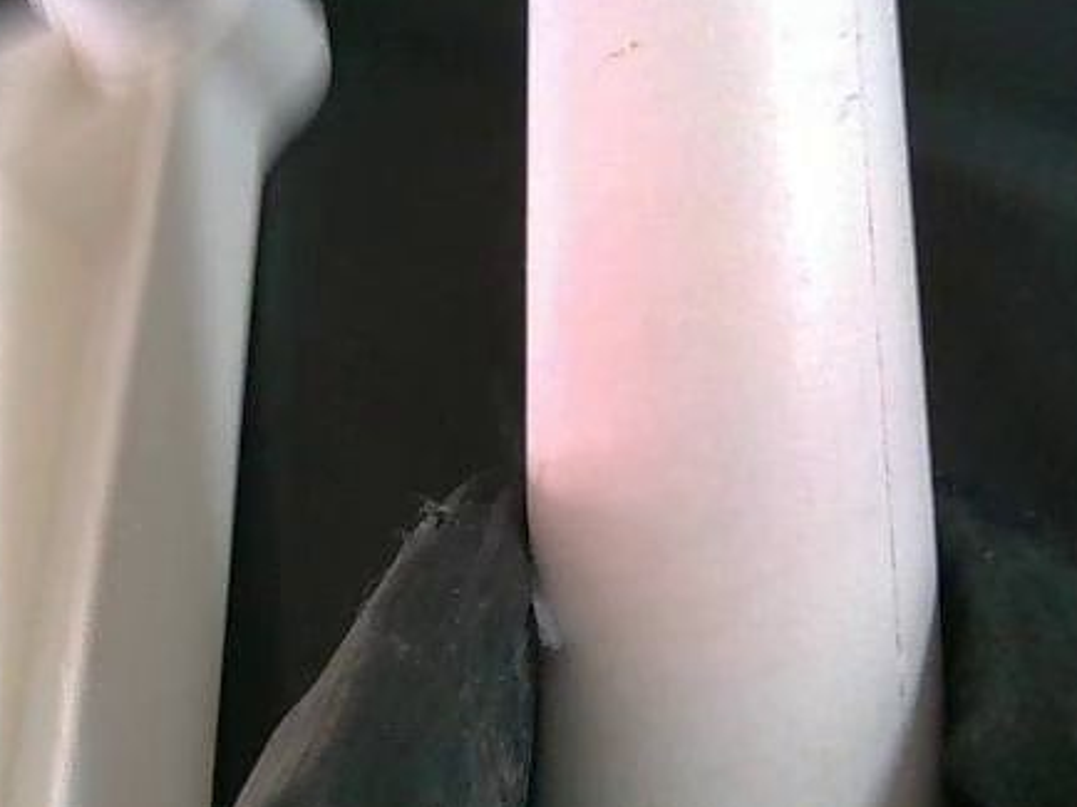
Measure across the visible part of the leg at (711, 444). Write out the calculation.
Real size ≈ 3.3 cm
Opposite edges: (527, 444), (926, 444)
Size in the image = 926 - 527 = 399 px
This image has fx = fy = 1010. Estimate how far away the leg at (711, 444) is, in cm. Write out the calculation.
Distance from the camera = focal length * real size / size in the image = 1010 * 3.3 / 399 = 8.4 cm
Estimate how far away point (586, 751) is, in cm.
7.7
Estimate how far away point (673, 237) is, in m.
0.08
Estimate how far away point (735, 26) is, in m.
0.08
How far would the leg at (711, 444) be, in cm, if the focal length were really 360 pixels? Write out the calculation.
Distance from the camera = focal length * real size / size in the image = 360 * 3.3 / 399 = 3.0 cm
